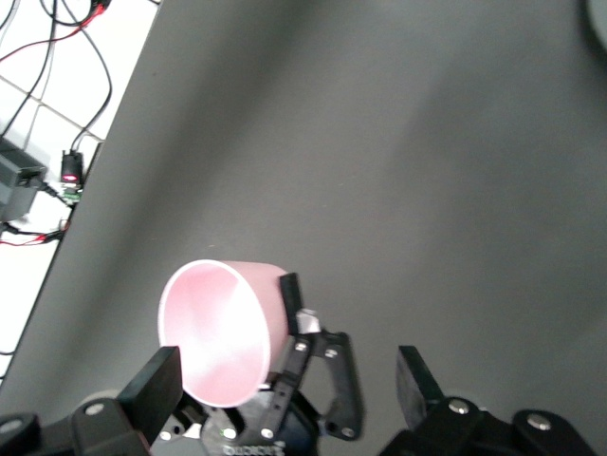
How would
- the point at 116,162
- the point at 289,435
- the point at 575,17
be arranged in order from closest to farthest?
the point at 289,435 < the point at 575,17 < the point at 116,162

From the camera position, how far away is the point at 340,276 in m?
0.613

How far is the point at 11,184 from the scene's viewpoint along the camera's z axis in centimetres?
60.3

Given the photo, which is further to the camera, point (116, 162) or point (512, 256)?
point (116, 162)

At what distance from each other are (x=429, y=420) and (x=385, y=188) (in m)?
0.488

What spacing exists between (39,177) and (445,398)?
2.454ft

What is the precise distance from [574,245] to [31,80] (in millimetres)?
907

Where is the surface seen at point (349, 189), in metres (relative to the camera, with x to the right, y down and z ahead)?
(0.068, -0.062, 0.574)

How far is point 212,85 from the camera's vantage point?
0.562 meters

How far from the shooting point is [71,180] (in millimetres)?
625

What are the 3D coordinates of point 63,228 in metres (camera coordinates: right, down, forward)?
(-0.446, -0.002, 0.667)

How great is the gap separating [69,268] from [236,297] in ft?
1.928

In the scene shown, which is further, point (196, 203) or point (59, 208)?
point (59, 208)

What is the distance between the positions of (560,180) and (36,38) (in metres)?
0.840

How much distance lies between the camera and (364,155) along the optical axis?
1.829 feet

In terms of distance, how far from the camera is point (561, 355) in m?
0.595

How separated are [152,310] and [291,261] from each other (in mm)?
288

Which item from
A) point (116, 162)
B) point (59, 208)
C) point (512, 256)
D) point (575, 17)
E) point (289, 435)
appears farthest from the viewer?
point (59, 208)

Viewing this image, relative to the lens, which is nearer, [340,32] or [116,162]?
[340,32]

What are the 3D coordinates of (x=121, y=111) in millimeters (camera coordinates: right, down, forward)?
(-300, -191, 592)

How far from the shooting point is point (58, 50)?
23.17 inches

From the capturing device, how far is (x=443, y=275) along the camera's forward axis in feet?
1.932

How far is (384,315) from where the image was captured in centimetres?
62.0
